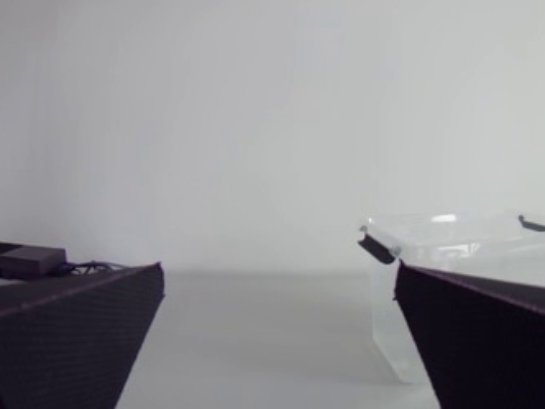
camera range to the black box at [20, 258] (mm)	682
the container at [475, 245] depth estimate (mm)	337
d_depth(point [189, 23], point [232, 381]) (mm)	342
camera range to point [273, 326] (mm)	569
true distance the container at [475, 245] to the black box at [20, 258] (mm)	840
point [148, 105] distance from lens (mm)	787
